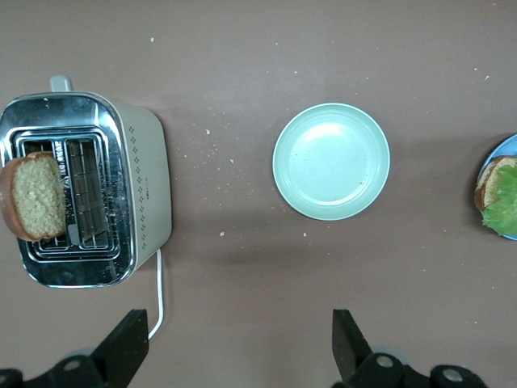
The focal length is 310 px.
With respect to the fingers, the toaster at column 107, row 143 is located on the left.
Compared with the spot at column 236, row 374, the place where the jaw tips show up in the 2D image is higher.
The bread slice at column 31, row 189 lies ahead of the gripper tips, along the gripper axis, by 20.4 cm.
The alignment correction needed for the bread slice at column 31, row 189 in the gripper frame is 25.9 cm to the left and 5.4 cm up.
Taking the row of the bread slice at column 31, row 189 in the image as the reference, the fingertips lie below it.
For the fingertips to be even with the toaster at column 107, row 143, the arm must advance 21.8 cm.
